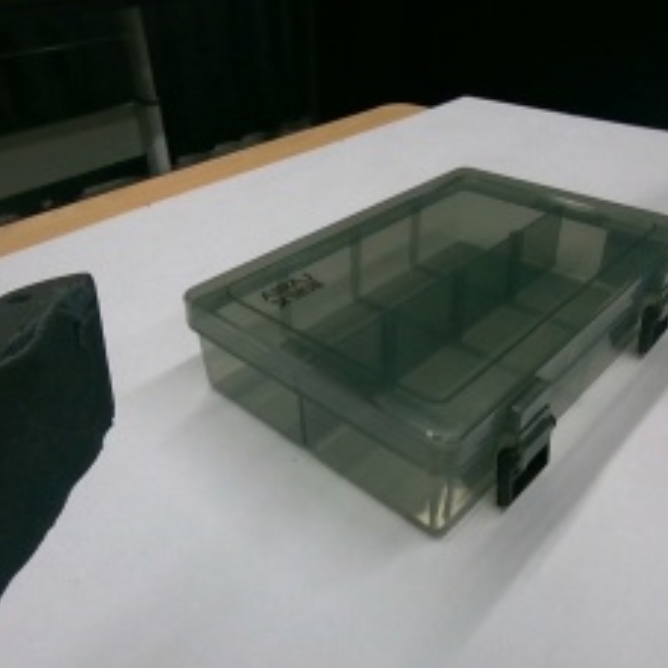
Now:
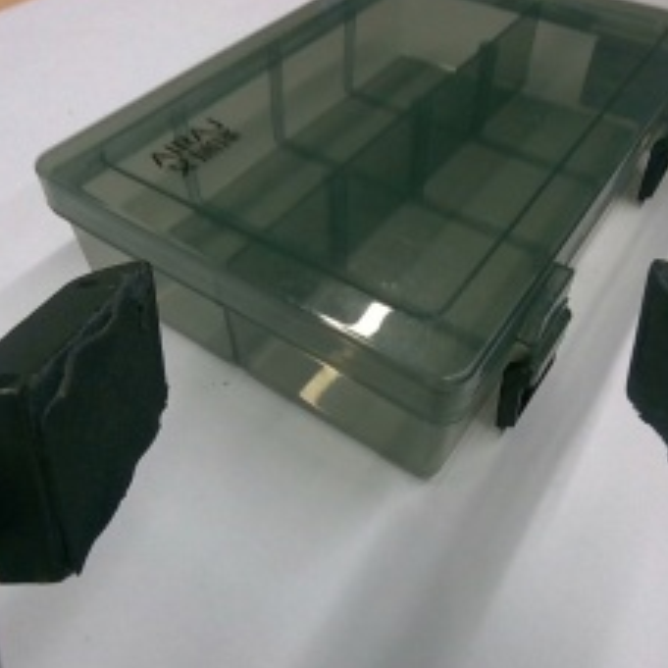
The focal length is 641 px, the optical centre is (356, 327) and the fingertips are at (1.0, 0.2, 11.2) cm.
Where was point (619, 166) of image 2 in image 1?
[597, 317]
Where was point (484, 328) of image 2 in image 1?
[476, 411]
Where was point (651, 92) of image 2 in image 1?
[636, 268]
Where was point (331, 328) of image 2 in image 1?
[369, 404]
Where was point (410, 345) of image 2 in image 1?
[422, 418]
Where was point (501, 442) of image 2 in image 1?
[501, 519]
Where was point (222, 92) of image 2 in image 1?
[315, 257]
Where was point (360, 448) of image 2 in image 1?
[389, 513]
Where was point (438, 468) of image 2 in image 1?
[447, 528]
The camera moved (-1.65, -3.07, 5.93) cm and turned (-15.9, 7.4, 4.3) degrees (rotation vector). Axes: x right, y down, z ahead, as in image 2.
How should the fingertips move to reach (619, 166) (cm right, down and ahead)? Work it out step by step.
Match in image 1: (597, 317)
Lens distortion: small
Corrected for the turn = (597, 317) rotated by (15.9, -7.4, -4.3) degrees = (507, 122)
Parallax in x = 507 - 619 = -112 px
Pixels from centre = 507 - 356 = 151 px
Depth = (focal length * move right - pixels from centre * move ahead) / parallax = (641 * (-1.65) - 151 * 5.93) / (-112) = (-1057.65 - 895.43) / (-112) = -1953.08 / (-112) = 17.4 cm
Right of the camera = (x - centre x) * depth / focal length = (619 - 356) * 17.4 / 641 = 7.1 cm
Down from the camera = (y - centre y) * depth / focal length = (166 - 327) * 17.4 / 641 = -4.4 cm
Offset = (right, down, depth) - fingertips = (7.1, -4.4, 17.4) - (1.0, 0.2, 11.2) = (6.1, -4.6, 6.2) cm
Between the fingers? no
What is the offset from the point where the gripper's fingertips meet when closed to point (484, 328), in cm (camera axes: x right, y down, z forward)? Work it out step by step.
Match in image 1: (476, 411)
Lens distortion: small
Corrected for the turn = (476, 411) rotated by (15.9, -7.4, -4.3) degrees = (391, 226)
Parallax in y = 226 - 328 = -102 px
Pixels from centre = 226 - 327 = -101 px
Depth = (focal length * move down - pixels from centre * move ahead) / parallax = (641 * (-3.07) - (-101) * 5.93) / (-102) = (-1967.87 - (-598.93)) / (-102) = -1368.94 / (-102) = 13.4 cm
Right of the camera = (x - centre x) * depth / focal length = (484 - 356) * 13.4 / 641 = 2.7 cm
Down from the camera = (y - centre y) * depth / focal length = (328 - 327) * 13.4 / 641 = 0.0 cm
Offset = (right, down, depth) - fingertips = (2.7, 0.0, 13.4) - (1.0, 0.2, 11.2) = (1.7, -0.2, 2.2) cm
Between the fingers? no
